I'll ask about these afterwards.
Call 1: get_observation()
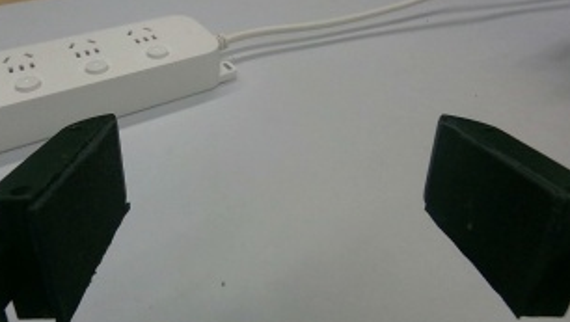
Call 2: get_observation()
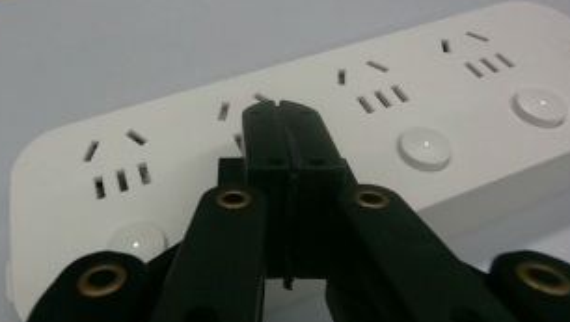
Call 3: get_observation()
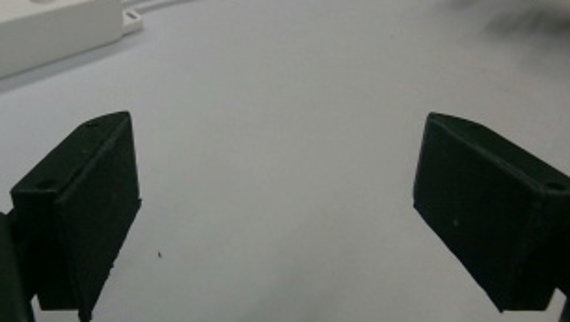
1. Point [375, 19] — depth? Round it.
The camera is 34 cm from point [375, 19].
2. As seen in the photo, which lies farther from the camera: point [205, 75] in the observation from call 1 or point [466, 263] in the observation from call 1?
It would be point [205, 75] in the observation from call 1.
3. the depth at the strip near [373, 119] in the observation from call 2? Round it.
The depth is 13 cm.
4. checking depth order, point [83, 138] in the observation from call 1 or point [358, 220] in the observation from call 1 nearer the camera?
It's point [83, 138] in the observation from call 1.
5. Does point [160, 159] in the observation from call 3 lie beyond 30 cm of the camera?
No
